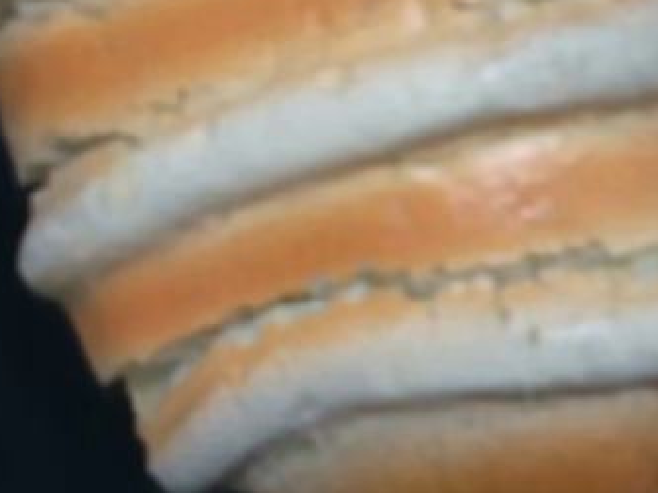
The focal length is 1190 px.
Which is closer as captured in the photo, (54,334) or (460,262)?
(460,262)

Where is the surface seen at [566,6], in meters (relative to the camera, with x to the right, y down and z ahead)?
(0.015, -0.016, 0.077)

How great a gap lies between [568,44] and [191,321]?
0.033 meters

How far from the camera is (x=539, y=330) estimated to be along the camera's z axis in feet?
0.257

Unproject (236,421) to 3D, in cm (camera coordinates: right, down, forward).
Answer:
(-0.6, 1.2, 8.5)

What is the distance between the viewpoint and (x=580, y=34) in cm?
7.6

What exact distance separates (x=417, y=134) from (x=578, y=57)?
0.012 meters

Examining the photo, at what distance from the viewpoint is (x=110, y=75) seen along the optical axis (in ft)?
0.277

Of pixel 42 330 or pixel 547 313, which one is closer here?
pixel 547 313

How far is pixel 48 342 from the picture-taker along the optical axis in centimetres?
32.1

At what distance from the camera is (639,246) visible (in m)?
0.080

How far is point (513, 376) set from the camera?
0.257 feet

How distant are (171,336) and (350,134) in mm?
21

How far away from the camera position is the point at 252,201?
0.268ft

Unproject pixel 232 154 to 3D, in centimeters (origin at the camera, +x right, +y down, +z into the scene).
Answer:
(-0.6, -0.6, 8.0)

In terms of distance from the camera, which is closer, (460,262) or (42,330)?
(460,262)

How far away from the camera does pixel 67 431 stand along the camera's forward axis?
12.93 inches

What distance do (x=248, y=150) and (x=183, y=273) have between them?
11 mm

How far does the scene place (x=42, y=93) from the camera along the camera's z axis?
0.088 m
